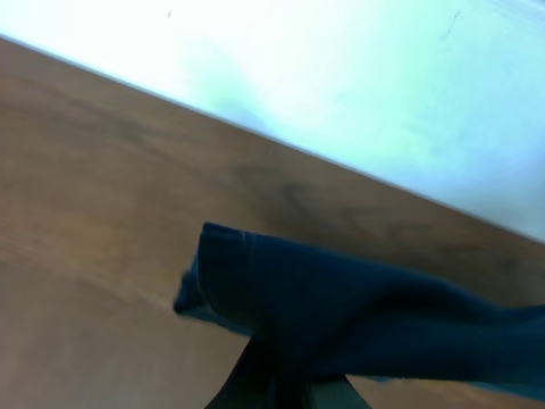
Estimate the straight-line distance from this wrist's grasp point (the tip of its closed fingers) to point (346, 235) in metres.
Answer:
0.545

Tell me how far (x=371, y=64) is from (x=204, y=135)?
30.6 centimetres

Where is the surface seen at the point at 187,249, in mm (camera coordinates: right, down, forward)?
(-125, 66, 550)

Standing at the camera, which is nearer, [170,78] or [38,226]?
[38,226]

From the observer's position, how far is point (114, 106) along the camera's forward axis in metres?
0.643

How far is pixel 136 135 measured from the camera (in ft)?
2.050

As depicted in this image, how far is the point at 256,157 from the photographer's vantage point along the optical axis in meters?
0.662

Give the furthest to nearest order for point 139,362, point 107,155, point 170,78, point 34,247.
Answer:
point 170,78
point 107,155
point 34,247
point 139,362

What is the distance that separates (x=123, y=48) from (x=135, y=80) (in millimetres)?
61

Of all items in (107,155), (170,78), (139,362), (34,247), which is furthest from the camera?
(170,78)

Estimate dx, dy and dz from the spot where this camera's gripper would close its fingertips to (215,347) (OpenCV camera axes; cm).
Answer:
(-7.8, 15.5, 39.6)

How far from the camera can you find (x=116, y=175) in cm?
58.1

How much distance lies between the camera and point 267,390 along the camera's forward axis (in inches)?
2.48

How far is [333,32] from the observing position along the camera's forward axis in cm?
49.5

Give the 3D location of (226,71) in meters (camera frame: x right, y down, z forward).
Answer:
(-0.074, -0.215, 0.597)

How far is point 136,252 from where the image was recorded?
0.529m

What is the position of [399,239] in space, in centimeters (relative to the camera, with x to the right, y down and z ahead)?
(22.5, 6.2, 64.8)

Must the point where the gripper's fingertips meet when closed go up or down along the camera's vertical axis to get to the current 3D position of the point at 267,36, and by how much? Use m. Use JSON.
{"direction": "up", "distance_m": 0.274}

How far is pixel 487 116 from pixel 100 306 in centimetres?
60.6

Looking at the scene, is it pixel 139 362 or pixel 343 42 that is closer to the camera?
pixel 139 362

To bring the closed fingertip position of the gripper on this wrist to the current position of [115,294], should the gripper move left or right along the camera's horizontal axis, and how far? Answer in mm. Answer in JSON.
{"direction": "left", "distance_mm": 211}

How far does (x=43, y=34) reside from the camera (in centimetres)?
64.1

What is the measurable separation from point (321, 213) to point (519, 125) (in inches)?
12.99

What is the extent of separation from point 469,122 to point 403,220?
20.6 centimetres

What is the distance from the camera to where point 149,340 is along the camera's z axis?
1.566 ft

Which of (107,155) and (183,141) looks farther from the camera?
(183,141)

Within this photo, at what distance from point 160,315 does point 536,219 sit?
2.298 ft
